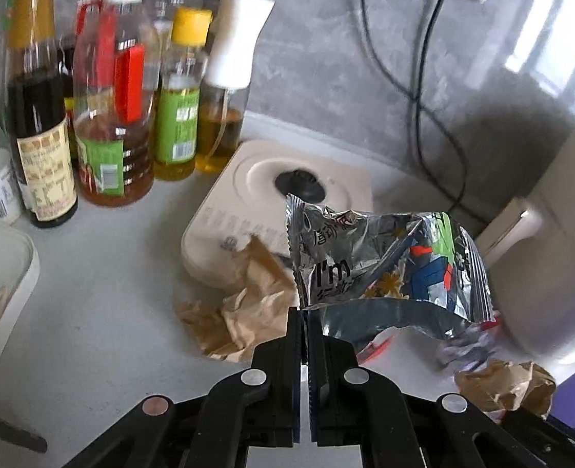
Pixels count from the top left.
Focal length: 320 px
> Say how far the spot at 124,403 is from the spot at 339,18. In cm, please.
41.3
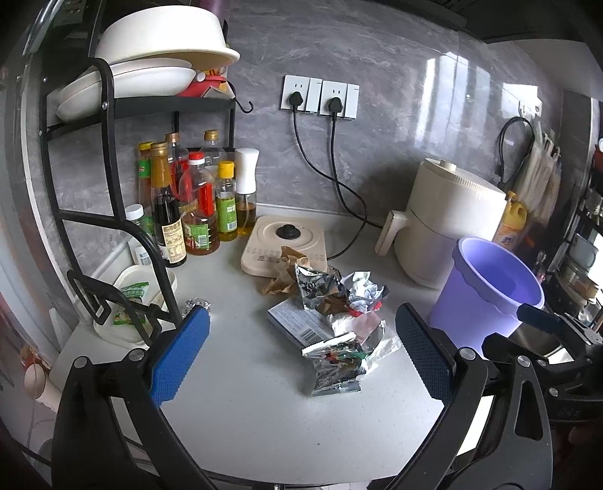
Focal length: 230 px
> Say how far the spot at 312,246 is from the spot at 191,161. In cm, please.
31.0
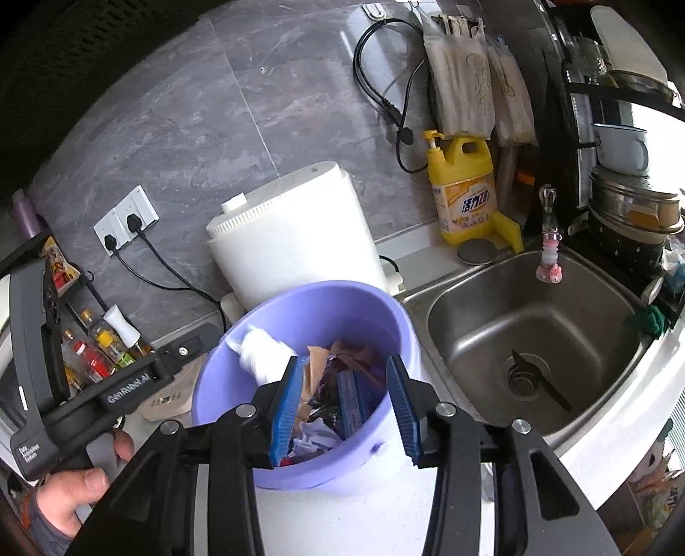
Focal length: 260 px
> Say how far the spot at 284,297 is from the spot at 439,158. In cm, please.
37.1
